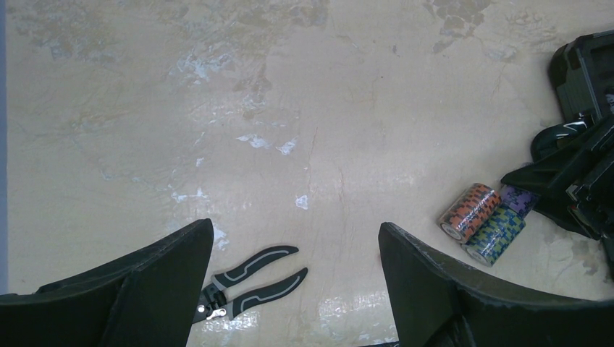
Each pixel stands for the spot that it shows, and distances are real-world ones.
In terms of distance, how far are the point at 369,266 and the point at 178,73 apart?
33.6 cm

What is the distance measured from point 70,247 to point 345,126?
0.35m

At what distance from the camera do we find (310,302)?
1.231 feet

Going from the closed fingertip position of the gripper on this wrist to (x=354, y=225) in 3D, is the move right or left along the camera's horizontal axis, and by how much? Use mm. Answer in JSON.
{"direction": "right", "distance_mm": 61}

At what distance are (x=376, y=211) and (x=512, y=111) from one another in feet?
0.76

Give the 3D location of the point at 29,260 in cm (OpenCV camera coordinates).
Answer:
(-32.1, 9.8, 35.3)

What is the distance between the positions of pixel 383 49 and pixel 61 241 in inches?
17.97

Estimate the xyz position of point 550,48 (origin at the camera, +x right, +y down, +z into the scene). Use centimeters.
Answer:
(33.5, -17.6, 43.1)

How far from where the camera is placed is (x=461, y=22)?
0.42 meters

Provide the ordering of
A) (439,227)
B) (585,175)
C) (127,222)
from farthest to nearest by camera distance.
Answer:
(439,227)
(127,222)
(585,175)

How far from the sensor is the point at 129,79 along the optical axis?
0.38 m

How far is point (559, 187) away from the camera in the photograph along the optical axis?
316mm

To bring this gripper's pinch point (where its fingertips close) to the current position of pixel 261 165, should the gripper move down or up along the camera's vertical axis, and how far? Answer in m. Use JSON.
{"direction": "up", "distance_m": 0.036}

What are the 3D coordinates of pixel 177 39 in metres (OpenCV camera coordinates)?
(-0.166, -0.169, 0.388)

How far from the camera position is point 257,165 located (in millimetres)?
383

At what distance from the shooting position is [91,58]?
377 mm

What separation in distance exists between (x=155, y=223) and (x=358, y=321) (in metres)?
0.27

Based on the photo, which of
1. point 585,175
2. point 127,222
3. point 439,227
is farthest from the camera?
point 439,227

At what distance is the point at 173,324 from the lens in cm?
10.5

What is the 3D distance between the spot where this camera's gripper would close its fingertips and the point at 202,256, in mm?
43

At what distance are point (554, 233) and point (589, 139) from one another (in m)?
0.15

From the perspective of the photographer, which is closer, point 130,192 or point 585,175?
point 585,175

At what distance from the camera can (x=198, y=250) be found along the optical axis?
0.13 meters

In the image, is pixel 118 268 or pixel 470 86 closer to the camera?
pixel 118 268

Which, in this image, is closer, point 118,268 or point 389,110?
point 118,268

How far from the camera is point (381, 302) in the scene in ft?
1.25

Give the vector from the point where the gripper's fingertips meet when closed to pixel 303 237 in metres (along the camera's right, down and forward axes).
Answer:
(-0.002, 0.052, 0.233)
